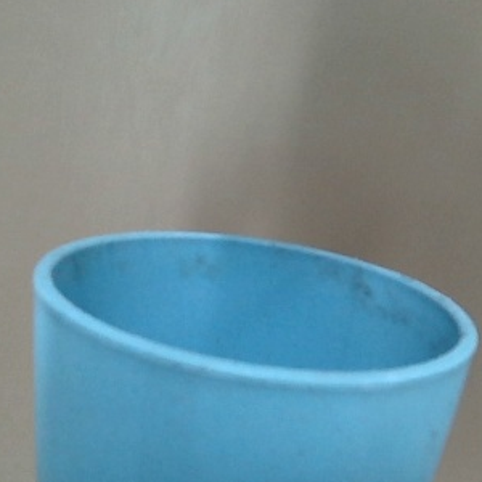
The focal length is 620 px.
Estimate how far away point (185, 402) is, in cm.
8.6
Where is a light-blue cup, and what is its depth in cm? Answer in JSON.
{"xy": [249, 396], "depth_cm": 8.5}
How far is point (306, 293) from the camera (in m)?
0.153
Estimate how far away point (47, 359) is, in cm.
9.8
